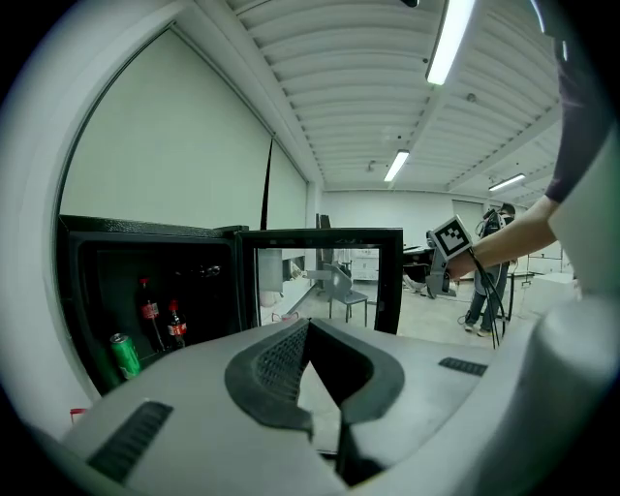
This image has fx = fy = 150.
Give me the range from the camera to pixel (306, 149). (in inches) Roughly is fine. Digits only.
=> 100
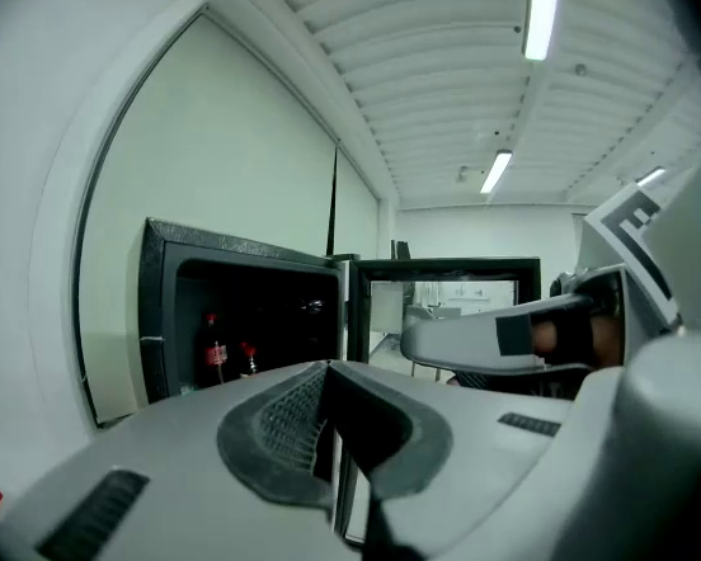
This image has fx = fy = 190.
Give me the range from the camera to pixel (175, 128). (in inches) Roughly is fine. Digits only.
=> 19
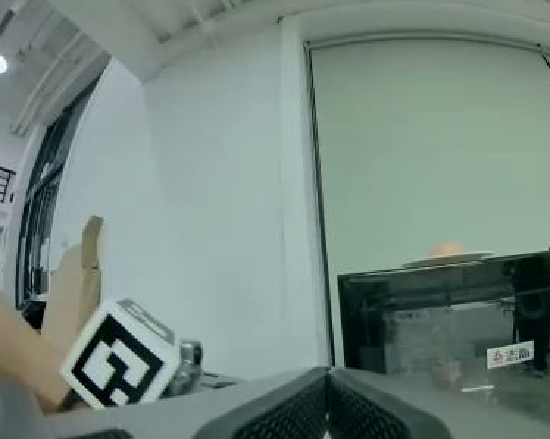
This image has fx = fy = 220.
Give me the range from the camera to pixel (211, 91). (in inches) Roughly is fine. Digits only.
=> 53
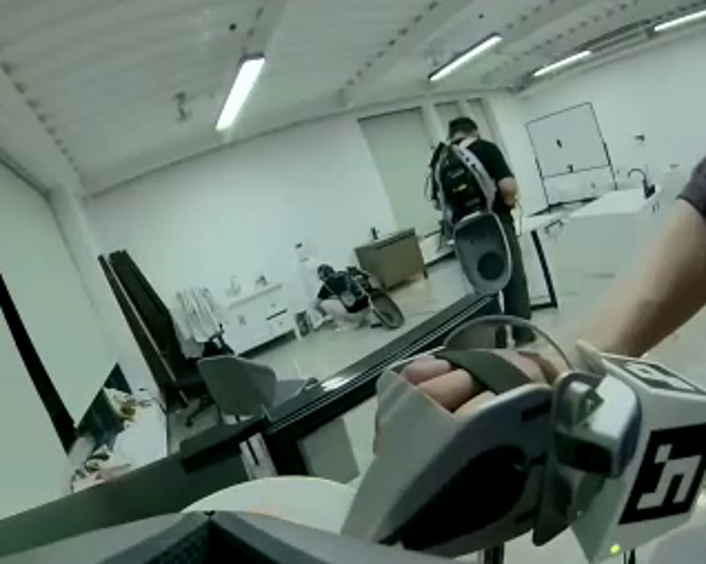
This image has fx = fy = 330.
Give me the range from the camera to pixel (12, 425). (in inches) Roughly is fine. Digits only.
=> 28
